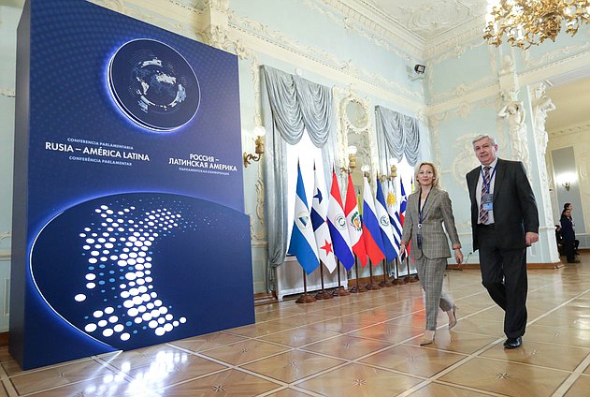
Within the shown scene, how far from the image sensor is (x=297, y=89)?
5934 mm

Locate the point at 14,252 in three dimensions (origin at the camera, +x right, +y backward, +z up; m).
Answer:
(-2.09, -2.92, -0.40)

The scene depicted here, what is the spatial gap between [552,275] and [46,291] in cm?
684

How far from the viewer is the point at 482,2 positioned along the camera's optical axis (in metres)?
7.47

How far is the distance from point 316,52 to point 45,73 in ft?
15.0

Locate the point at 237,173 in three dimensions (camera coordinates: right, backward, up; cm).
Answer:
(-56, -375, 24)

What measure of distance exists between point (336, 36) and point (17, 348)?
6.38 meters

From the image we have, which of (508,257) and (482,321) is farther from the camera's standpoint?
(482,321)

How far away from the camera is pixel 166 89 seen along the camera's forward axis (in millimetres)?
3387

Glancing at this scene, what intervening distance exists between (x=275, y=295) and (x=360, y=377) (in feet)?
10.4

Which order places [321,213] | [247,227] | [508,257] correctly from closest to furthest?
[508,257], [247,227], [321,213]

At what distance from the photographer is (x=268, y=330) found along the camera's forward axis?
3.32m

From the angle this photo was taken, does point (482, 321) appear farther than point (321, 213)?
No

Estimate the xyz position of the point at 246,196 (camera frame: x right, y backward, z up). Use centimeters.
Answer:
(-63, -508, 3)

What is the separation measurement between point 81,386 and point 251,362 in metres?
0.93

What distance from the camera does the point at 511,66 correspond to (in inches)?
307

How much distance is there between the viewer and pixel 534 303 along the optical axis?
12.8 feet

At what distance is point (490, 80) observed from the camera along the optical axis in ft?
26.7

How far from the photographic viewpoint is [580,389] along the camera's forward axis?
68.4 inches

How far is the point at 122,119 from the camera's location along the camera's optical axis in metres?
3.09

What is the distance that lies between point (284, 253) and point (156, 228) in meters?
2.31

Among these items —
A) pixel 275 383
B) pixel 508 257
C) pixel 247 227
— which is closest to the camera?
pixel 275 383

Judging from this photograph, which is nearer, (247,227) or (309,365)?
(309,365)
